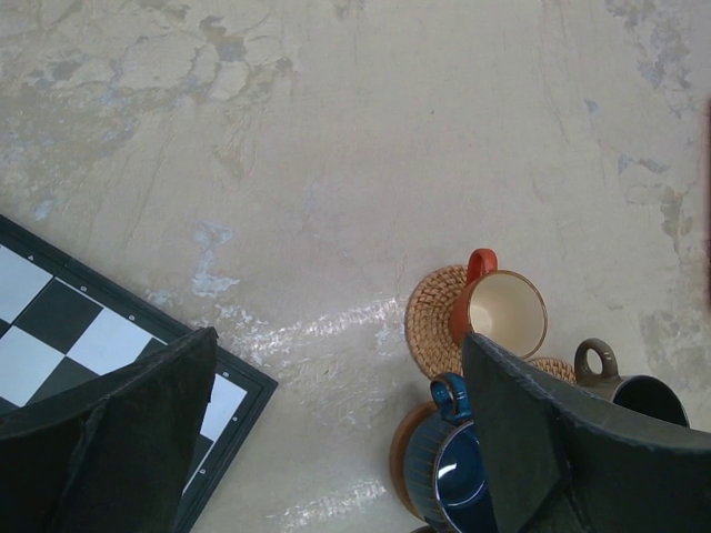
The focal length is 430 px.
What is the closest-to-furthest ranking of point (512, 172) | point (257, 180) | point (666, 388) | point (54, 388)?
point (54, 388) → point (666, 388) → point (257, 180) → point (512, 172)

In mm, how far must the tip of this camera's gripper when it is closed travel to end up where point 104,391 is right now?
74

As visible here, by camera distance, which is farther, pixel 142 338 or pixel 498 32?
pixel 498 32

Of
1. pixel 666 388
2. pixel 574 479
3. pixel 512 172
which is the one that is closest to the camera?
pixel 574 479

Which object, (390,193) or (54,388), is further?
(390,193)

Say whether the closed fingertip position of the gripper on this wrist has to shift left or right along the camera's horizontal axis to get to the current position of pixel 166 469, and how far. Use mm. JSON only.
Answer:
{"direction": "left", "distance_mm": 41}

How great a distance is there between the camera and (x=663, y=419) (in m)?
0.30

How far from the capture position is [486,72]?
435 mm

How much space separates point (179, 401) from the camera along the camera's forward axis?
116 mm

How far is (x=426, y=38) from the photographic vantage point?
42.6cm

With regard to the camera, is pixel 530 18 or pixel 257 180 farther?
pixel 530 18

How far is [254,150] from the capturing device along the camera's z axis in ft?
1.15

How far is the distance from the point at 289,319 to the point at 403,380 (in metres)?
0.10

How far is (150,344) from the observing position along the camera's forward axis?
0.28 metres

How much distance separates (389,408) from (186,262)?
0.610 feet

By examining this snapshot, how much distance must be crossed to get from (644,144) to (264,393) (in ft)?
1.55

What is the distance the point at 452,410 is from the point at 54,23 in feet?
1.36

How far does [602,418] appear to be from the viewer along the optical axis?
7.7cm

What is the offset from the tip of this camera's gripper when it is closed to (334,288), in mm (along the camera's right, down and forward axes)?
(-13, -10, 192)

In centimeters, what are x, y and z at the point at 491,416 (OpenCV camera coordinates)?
(3.5, 4.0, 11.7)

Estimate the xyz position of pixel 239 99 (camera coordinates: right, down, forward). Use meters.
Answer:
(-0.102, -0.142, 0.358)

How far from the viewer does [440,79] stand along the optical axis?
418 mm

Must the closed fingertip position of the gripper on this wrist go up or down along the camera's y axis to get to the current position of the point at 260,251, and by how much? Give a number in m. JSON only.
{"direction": "up", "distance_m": 0.039}

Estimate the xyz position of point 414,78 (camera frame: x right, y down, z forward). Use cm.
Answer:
(5.0, -18.3, 41.1)

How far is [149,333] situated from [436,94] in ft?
1.06

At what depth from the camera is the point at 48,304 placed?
26.7 cm

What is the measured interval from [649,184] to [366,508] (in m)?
0.43
